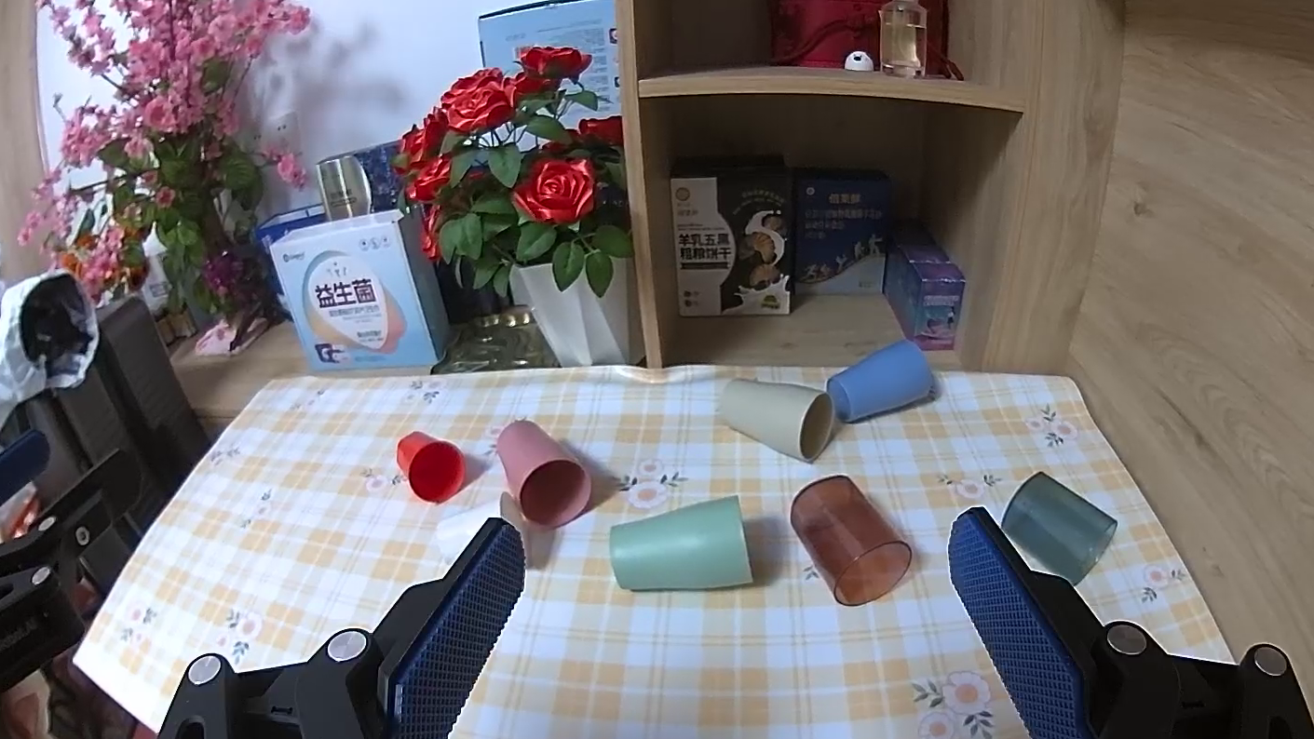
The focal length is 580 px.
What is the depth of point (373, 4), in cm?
71.9
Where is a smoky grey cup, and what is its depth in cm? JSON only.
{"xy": [1060, 525], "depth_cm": 40.9}
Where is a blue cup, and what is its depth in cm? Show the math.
Location: (881, 381)
Edge pixels: (868, 354), (891, 412)
Span in the image = √((891 - 868)² + (412 - 354)²) = 62 px
Physical span ≈ 6.8 cm
Distance = focal length · physical span / span in the image = 580 · 6.8 / 62 = 63.6 cm
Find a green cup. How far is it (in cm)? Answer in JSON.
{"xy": [683, 544], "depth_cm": 41.3}
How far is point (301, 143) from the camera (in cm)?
84.8
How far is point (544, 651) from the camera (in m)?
0.388
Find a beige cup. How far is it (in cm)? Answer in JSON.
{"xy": [778, 416], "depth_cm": 54.9}
